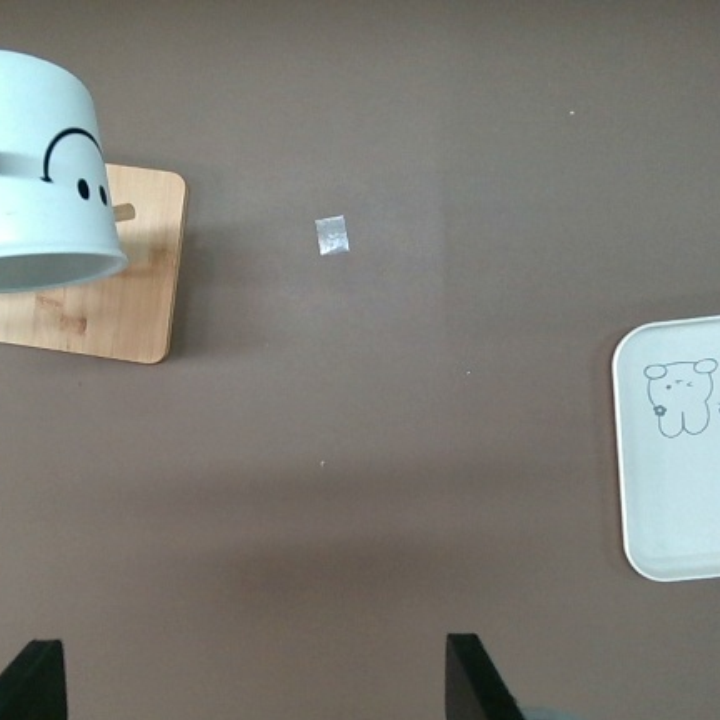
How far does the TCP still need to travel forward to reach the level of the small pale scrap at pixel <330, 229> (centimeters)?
Roughly 39.2 cm.

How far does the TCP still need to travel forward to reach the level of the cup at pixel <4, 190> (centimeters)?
Roughly 11.1 cm.

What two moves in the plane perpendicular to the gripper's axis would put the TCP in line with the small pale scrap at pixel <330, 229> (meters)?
To center the small pale scrap at pixel <330, 229> on the tool axis, the gripper moves 0.035 m to the right and 0.177 m up.

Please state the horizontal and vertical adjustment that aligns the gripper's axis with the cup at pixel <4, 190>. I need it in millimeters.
Aligning the claw with the cup at pixel <4, 190> in the gripper's frame takes 111 mm to the left and 142 mm up.

